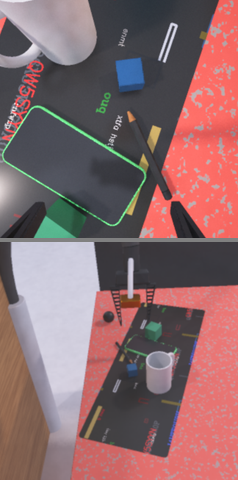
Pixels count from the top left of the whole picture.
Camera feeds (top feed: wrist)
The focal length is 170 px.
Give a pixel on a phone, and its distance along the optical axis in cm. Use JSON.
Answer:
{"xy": [75, 165], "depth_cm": 18.7}

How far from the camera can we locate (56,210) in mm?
169

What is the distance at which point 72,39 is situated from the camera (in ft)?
0.531

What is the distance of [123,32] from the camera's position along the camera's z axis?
206 mm

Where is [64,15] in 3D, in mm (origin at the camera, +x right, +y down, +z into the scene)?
(-40, -76, 133)

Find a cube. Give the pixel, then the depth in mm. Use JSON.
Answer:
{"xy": [129, 75], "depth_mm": 174}

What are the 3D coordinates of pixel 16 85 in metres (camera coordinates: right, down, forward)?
(-0.118, -0.038, 0.205)

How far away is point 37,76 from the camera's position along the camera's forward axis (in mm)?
205

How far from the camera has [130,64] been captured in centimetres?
17.5

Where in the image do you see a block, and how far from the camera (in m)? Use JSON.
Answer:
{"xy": [56, 235], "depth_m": 0.152}

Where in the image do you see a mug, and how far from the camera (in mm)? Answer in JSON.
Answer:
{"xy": [36, 14], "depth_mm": 121}

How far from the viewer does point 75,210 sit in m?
0.189

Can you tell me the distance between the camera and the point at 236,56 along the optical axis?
7.87 inches

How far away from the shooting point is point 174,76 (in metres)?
0.200

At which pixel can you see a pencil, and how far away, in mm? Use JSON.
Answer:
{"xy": [149, 157], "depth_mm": 184}
